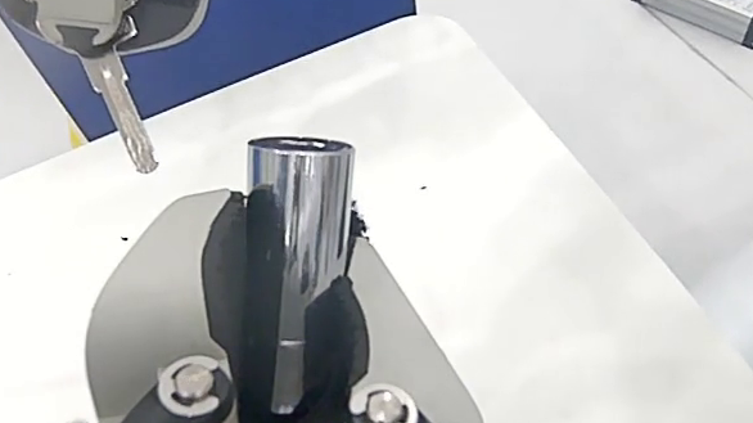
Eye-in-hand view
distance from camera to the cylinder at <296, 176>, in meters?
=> 0.114
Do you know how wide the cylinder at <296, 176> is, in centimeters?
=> 1.7
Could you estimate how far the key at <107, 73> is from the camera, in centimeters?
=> 17.3
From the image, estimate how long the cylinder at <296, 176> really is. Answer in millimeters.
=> 50
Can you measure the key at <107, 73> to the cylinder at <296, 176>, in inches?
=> 3.5
